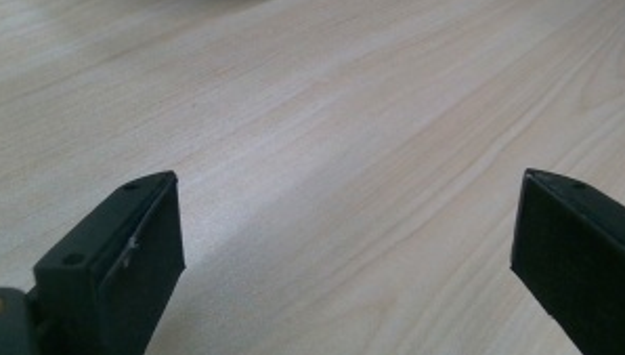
Let me know the depth of the spot at <351, 61>. No need to be exact. Tell me briefly. -> Close to 18 cm.
Let me know the depth of the spot at <611, 61>. No need to be exact. Tell me briefly. -> Close to 23 cm.
Let me know the depth of the spot at <227, 263>. No need to be exact. Tell me briefly. -> Close to 14 cm.
Let me know the depth of the spot at <263, 49>. No need to be exact. Tell me briefly. -> Close to 17 cm.
Let me know the depth of the spot at <177, 97>. No need to be exact. Tell me briefly. -> Close to 15 cm.
